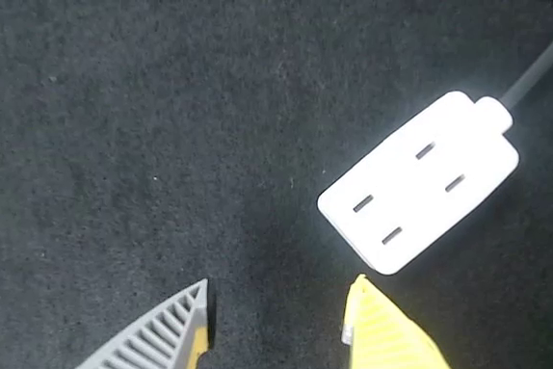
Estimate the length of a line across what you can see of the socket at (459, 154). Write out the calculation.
Actual span ≈ 2.9 cm
Endpoints: (423, 110), (490, 193)
Span in pixels = √((490 − 423)² + (193 − 110)²) = 107 px
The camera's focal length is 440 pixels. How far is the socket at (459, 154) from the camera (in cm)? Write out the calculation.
Depth = focal length × actual span ÷ span in pixels = 440 × 2.9 ÷ 107 = 11.9 cm
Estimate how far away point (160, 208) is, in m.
0.15
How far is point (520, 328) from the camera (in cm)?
13.9
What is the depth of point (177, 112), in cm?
14.5
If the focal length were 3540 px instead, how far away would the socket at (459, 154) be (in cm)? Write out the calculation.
Depth = focal length × actual span ÷ span in pixels = 3540 × 2.9 ÷ 107 = 95.9 cm
